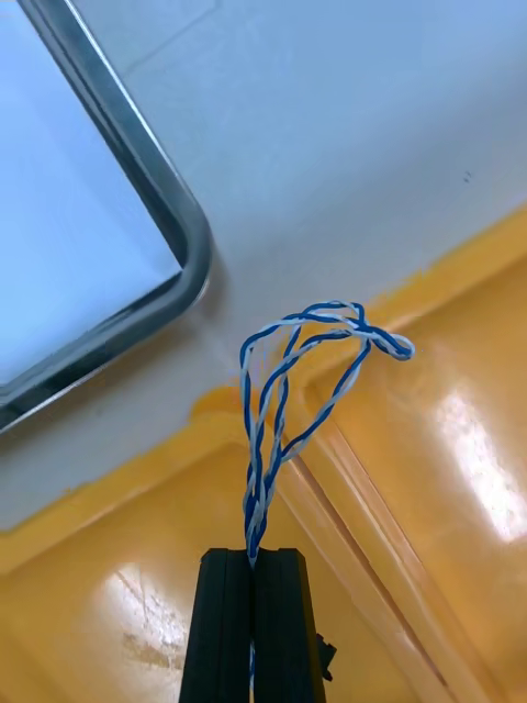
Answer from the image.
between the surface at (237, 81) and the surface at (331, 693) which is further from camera surface at (331, 693)
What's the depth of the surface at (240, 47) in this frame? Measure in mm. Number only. 220
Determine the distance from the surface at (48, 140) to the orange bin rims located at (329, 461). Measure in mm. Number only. 219
